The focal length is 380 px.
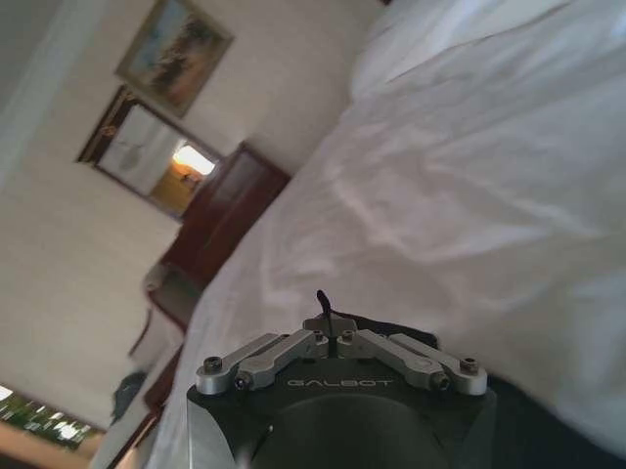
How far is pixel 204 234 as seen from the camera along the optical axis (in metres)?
3.031

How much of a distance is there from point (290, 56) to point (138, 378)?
3.225m

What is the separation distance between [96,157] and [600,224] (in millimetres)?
3566

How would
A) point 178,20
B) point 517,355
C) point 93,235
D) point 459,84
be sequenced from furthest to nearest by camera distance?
point 93,235, point 178,20, point 459,84, point 517,355

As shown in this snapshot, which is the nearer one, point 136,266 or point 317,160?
point 317,160

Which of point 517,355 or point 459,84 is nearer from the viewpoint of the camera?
point 517,355

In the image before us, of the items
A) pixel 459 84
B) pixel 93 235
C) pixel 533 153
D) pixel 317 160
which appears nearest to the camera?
pixel 533 153

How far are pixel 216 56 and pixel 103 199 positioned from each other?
1554 millimetres

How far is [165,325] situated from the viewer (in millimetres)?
2970

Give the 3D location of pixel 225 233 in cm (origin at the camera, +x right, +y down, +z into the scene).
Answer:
(-66.0, -3.5, 304.6)

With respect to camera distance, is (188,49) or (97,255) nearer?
(188,49)

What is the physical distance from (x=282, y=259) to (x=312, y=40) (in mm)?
2822

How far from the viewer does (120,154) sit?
318.7 centimetres

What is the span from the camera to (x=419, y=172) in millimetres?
511

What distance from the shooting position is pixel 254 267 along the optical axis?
40.91 inches

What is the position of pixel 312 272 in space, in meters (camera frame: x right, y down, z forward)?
(0.007, 0.059, 0.650)

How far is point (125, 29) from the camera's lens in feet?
9.710

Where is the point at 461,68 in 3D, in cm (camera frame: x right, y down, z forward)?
(26.6, -29.5, 66.5)

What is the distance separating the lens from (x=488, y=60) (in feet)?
1.909

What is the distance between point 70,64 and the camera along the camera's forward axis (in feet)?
9.796

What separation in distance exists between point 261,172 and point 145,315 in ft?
6.043

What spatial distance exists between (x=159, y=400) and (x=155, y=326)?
2017 millimetres

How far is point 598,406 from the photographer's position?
0.199m
